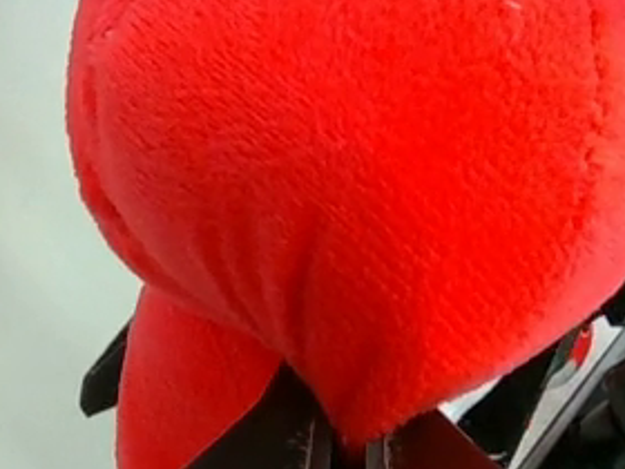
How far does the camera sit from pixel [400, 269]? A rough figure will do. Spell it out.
Four inches
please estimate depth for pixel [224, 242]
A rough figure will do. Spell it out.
Four inches
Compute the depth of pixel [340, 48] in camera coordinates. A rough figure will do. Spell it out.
Four inches
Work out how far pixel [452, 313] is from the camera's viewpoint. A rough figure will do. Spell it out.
Four inches
